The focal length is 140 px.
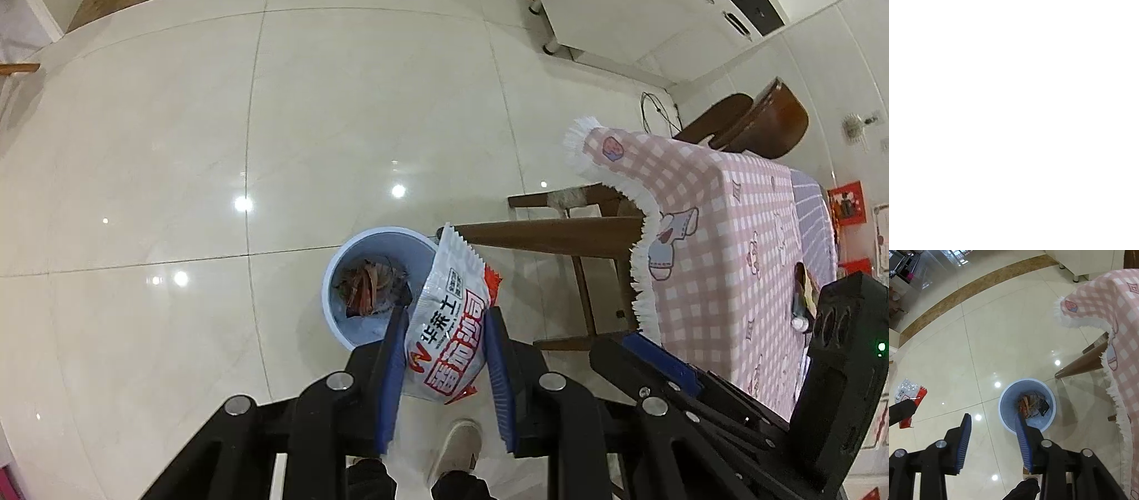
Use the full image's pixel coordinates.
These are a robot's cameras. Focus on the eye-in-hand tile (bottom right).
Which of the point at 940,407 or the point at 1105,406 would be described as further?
the point at 940,407

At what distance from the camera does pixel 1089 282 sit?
6.65 inches

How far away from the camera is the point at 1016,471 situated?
2.417 feet

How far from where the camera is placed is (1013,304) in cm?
102.2

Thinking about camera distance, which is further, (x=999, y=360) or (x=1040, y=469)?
(x=999, y=360)

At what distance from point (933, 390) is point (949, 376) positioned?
0.198 meters

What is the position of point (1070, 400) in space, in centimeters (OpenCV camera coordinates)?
(33.1, 14.3, 77.0)

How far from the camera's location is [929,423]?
96.7 centimetres

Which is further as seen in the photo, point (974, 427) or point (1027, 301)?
point (1027, 301)

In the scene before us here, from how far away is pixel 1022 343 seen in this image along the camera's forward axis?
923mm

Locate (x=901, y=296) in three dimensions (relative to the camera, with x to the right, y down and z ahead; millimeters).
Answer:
(-2136, -1630, 1811)

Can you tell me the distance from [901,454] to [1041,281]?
132.9 centimetres

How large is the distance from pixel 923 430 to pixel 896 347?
3.968 feet

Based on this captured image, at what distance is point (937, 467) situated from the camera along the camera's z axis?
0.173ft

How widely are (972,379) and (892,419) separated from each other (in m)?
0.876

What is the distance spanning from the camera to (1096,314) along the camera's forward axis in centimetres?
23.4

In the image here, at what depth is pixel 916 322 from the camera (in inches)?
53.29
